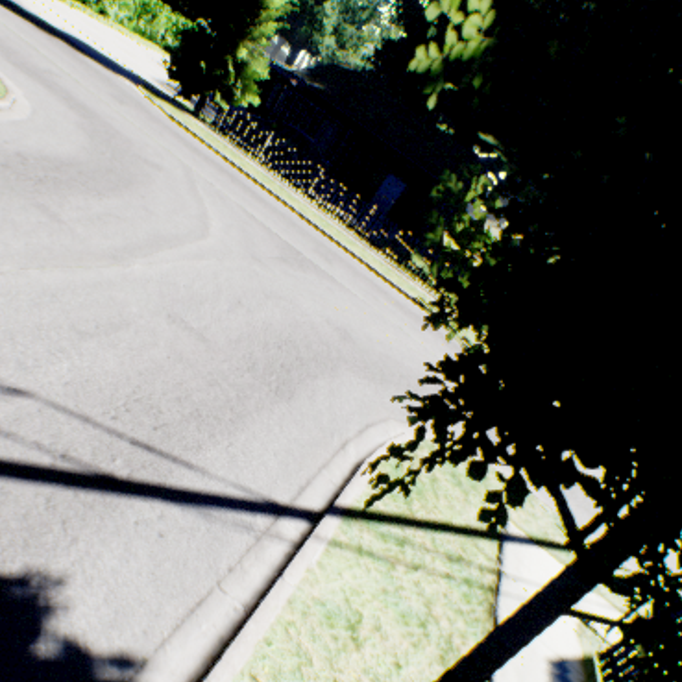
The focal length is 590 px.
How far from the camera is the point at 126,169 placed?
40.9 ft

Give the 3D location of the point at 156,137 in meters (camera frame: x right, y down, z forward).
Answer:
(-5.30, -5.66, 16.94)

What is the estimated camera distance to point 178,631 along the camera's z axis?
3813 millimetres

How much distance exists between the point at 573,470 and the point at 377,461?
1.62m

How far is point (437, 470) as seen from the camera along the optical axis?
28.9ft

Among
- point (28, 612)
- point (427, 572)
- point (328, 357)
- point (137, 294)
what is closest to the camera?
point (28, 612)

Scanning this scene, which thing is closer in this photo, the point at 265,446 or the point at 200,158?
the point at 265,446

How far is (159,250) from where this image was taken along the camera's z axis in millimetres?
9698

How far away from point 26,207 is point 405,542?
668cm

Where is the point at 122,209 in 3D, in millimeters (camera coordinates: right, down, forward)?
(-3840, -2256, 10249)

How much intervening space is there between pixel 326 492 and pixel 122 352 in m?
2.78

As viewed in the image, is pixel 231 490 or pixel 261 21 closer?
pixel 231 490

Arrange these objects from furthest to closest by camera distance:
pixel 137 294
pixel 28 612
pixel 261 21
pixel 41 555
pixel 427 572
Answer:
1. pixel 261 21
2. pixel 137 294
3. pixel 427 572
4. pixel 41 555
5. pixel 28 612

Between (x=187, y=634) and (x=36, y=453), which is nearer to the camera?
(x=187, y=634)

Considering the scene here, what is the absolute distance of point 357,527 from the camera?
242 inches

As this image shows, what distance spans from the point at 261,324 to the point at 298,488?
156 inches

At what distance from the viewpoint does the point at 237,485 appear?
18.6 feet

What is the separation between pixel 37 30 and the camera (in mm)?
19751

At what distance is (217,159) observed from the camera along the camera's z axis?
19.9m

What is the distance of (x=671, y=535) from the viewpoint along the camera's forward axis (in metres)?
2.91

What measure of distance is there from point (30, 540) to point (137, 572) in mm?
786

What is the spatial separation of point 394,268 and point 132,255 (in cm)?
1461

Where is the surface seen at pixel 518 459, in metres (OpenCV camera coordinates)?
(0.75, 0.52, 2.63)
